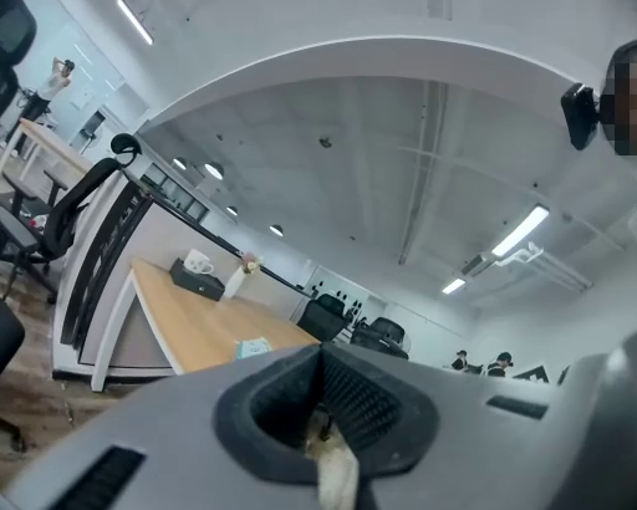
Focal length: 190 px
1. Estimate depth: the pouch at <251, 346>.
0.54m
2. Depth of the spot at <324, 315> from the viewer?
2.04m
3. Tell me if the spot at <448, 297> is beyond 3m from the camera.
yes
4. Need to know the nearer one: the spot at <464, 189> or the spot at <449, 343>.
the spot at <464, 189>
